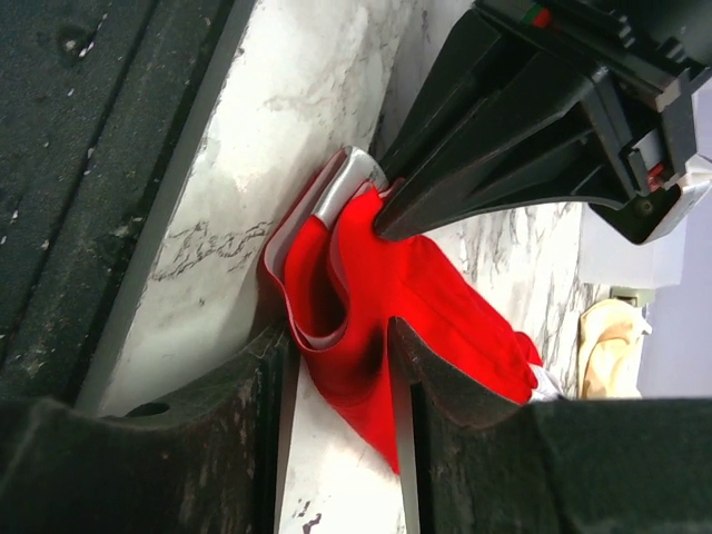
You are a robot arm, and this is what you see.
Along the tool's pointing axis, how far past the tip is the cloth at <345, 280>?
0.009 meters.
